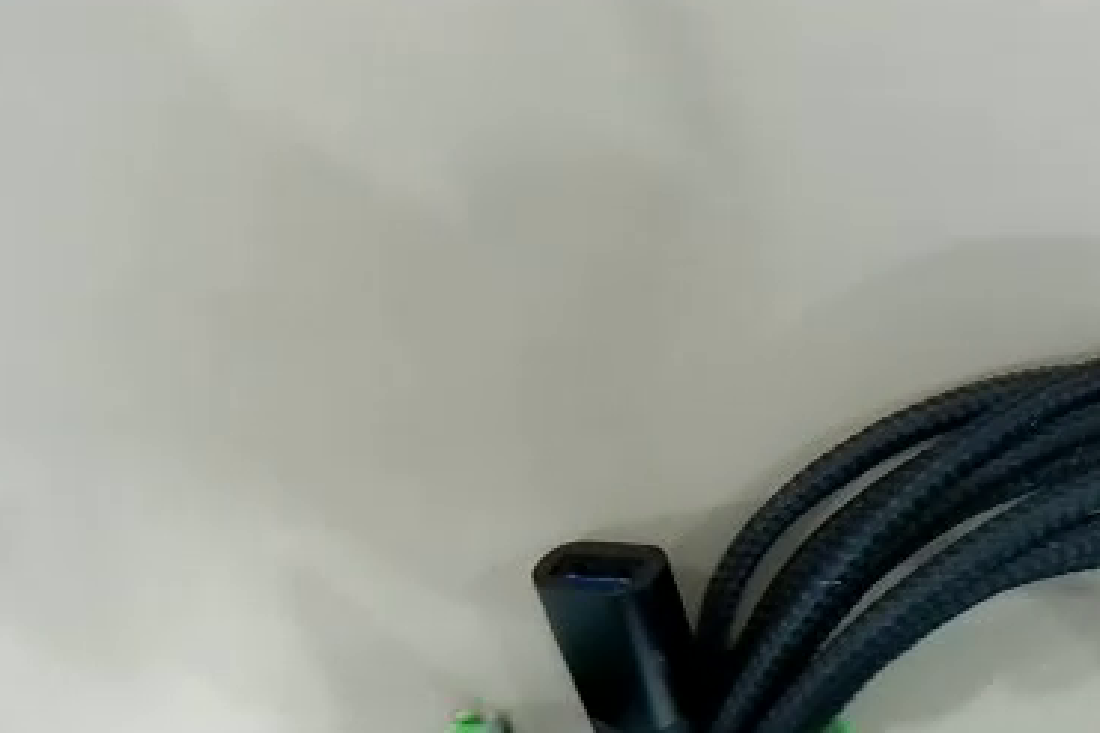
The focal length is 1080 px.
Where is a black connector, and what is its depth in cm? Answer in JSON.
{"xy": [609, 594], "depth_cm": 12.9}
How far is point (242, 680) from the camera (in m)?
0.146
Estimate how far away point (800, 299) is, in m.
0.125
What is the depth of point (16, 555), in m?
0.136
